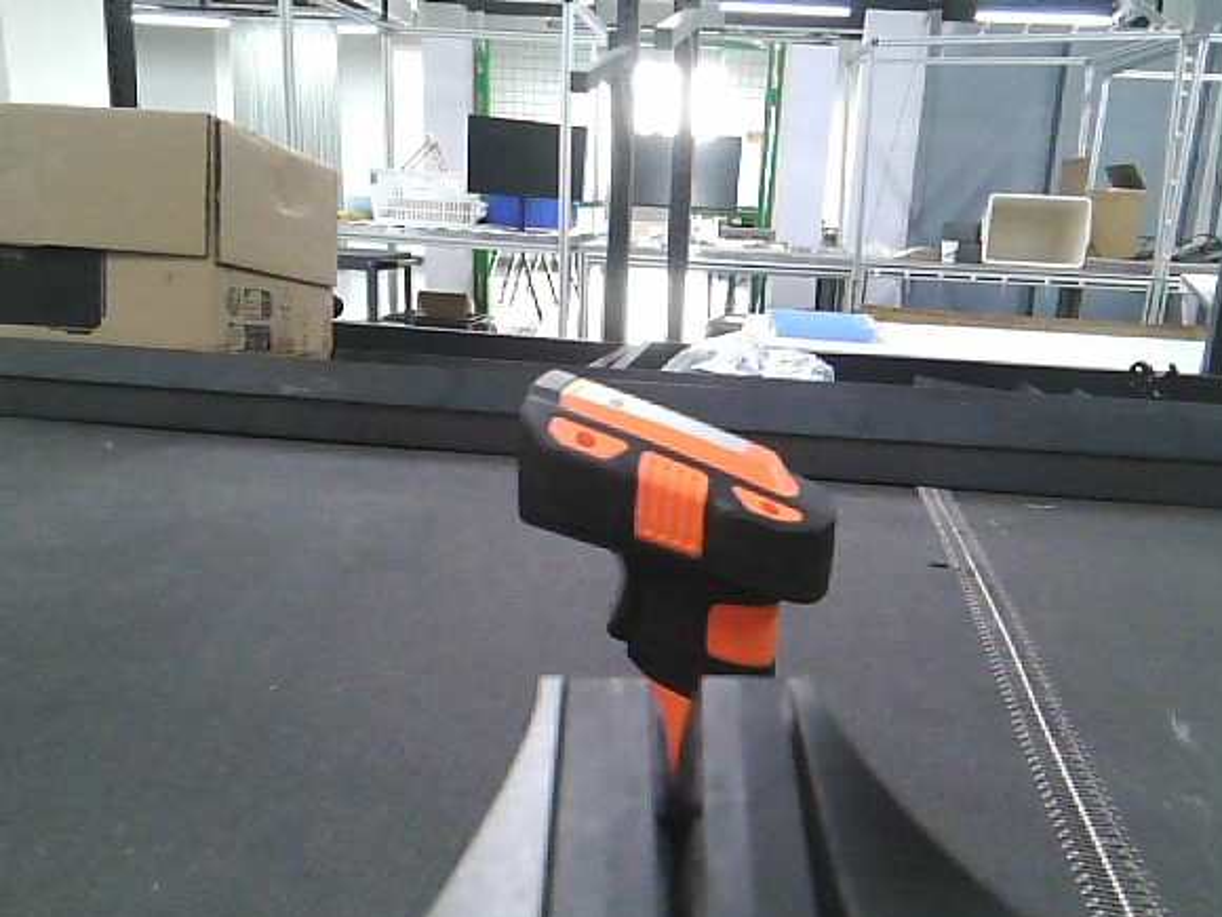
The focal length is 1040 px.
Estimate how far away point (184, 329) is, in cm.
100.8
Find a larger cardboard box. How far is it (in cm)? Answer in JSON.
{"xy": [207, 220], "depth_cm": 98.1}
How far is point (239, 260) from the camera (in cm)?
103.5
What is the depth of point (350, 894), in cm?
36.0
